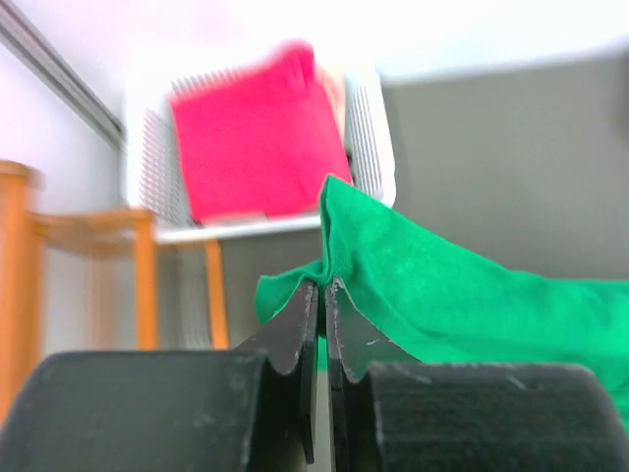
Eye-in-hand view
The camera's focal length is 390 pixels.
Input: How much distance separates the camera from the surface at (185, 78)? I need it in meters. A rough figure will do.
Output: approximately 0.57 m
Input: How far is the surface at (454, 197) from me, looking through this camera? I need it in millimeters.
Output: approximately 604 mm
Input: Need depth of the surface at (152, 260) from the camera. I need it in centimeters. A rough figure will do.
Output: approximately 43 cm
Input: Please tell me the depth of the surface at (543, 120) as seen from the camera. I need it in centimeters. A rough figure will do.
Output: approximately 64 cm
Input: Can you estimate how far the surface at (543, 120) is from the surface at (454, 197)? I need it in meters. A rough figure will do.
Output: approximately 0.21 m
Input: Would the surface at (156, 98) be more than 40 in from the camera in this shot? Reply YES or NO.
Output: NO
